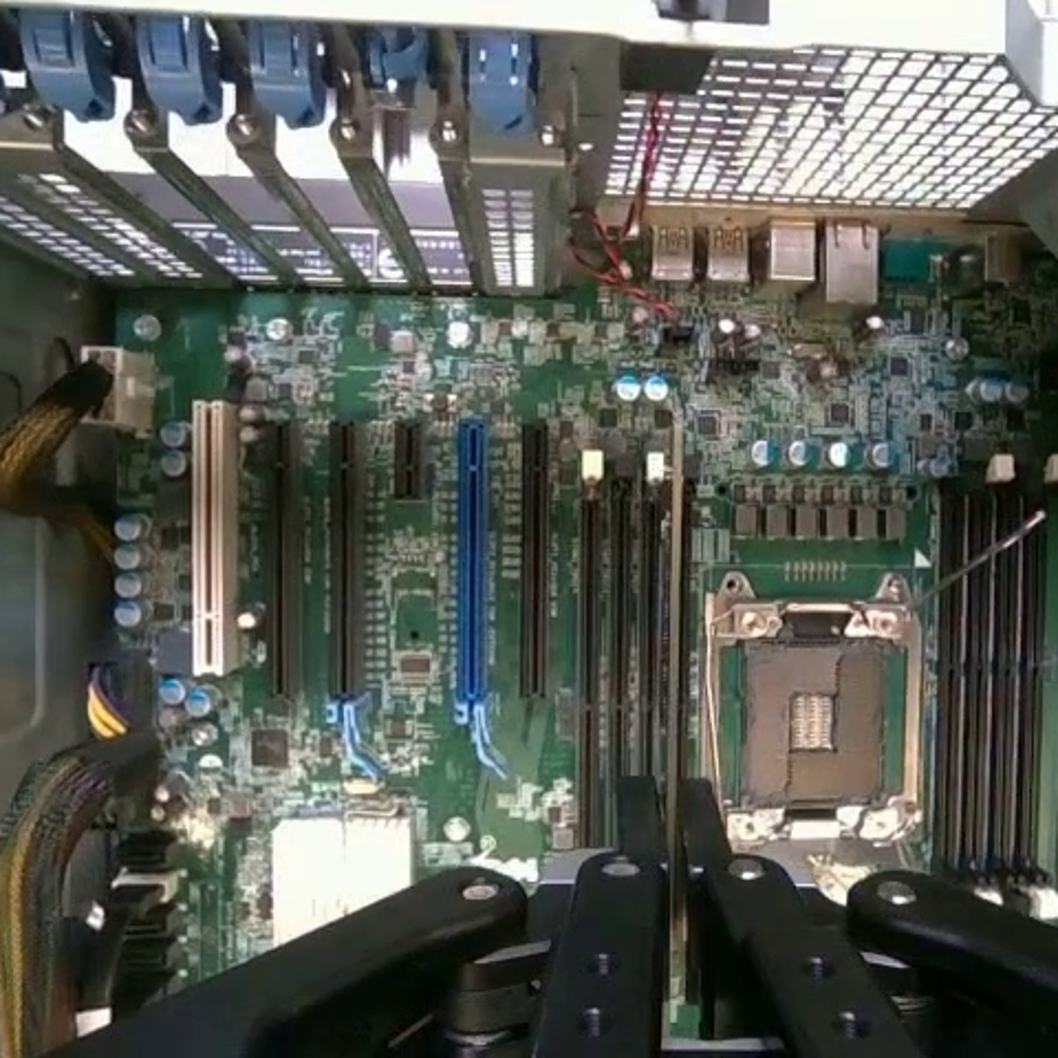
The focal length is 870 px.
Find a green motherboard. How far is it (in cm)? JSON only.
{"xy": [422, 642], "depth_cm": 28.9}
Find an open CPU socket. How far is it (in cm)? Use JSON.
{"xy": [807, 719], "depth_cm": 29.7}
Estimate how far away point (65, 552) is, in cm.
26.3
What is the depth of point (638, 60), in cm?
15.1
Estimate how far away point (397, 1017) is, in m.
0.089
